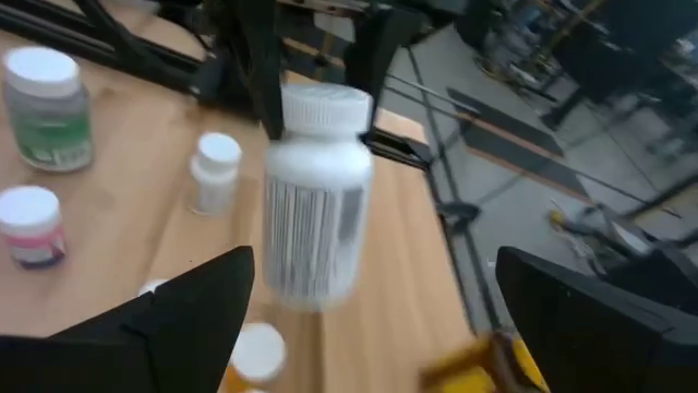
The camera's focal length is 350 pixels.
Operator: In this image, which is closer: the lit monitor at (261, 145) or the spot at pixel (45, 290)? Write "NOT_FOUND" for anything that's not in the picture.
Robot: NOT_FOUND
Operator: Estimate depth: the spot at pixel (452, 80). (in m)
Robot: 3.517
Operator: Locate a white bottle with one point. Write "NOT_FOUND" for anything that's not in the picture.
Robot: (315, 195)
